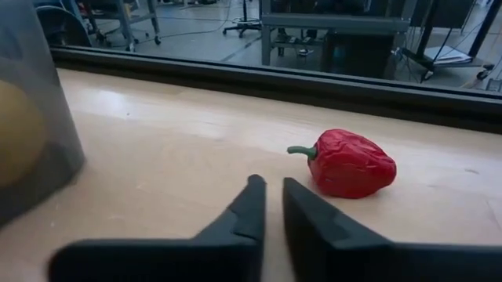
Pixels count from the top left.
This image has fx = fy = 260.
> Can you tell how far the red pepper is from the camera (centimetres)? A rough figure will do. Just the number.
11
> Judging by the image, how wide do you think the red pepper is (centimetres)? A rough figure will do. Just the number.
3
